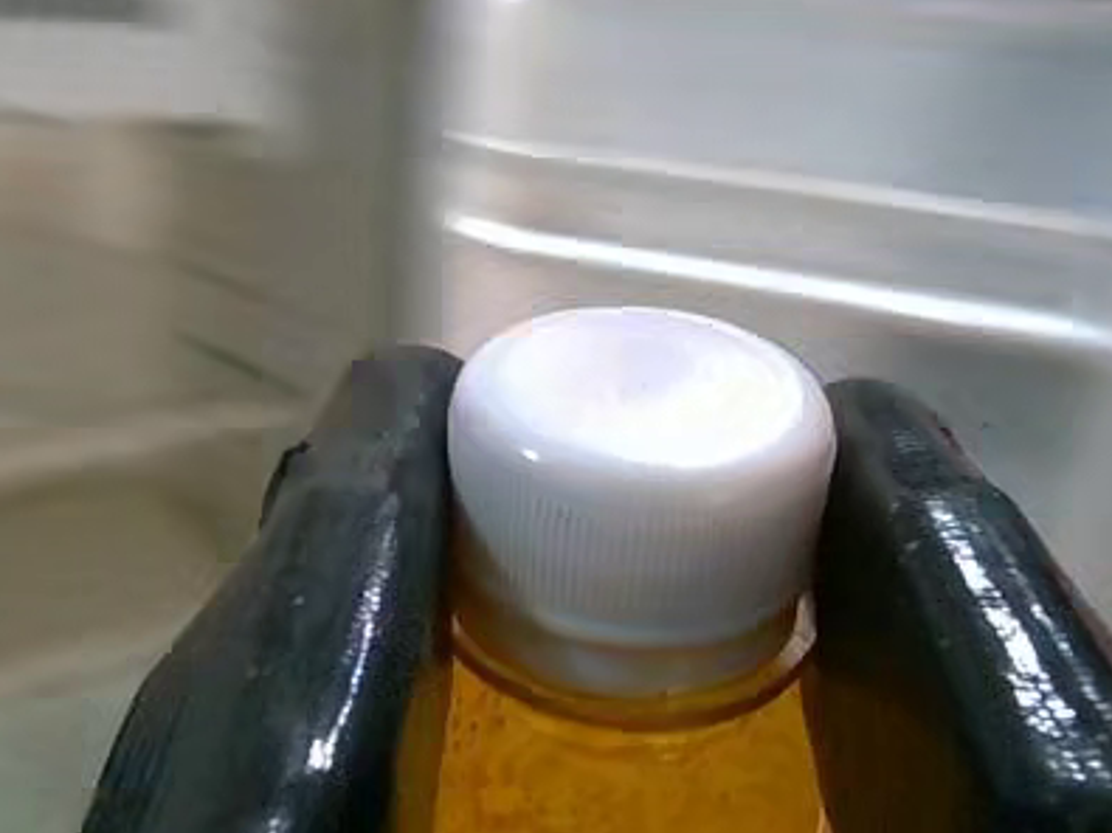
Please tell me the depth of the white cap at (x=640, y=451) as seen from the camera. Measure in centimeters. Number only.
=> 8
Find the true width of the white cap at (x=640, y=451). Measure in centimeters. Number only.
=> 3
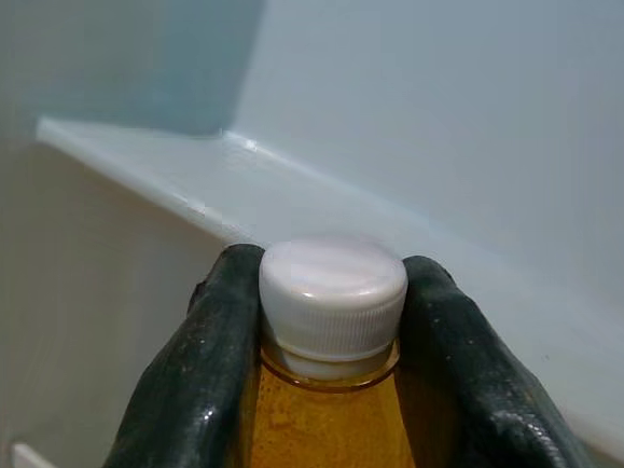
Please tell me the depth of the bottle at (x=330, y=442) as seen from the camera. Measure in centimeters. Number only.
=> 8
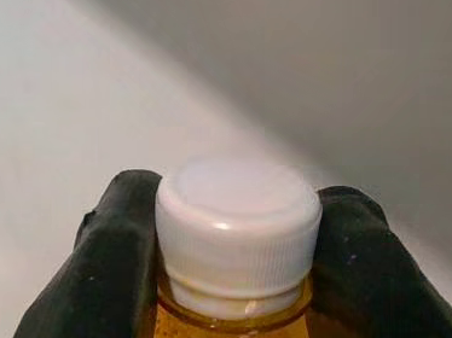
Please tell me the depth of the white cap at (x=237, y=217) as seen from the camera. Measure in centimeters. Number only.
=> 7
